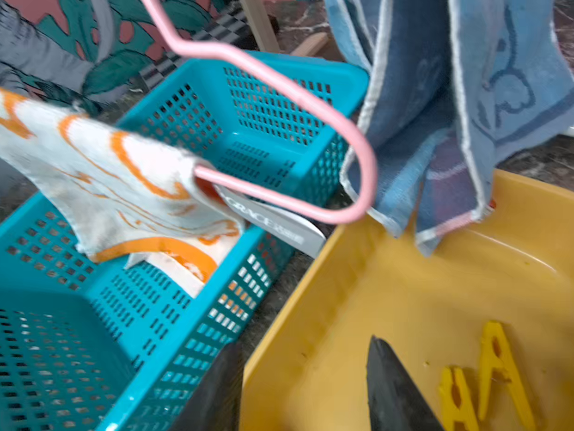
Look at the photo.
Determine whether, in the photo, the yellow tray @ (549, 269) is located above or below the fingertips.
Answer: above
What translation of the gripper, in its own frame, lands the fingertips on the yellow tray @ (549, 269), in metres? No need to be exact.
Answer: right 0.18 m, down 0.07 m, forward 0.11 m
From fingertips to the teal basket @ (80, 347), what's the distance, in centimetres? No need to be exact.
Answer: approx. 30 cm
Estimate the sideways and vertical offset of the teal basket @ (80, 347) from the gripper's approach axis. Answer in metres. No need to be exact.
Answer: left 0.21 m, down 0.17 m
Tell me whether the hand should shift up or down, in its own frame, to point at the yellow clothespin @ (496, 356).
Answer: down
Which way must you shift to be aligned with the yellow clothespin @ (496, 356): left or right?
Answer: right
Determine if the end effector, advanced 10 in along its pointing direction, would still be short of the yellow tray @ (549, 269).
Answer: no
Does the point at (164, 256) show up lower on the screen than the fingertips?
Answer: no
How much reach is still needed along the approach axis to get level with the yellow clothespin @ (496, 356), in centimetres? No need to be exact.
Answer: approx. 7 cm
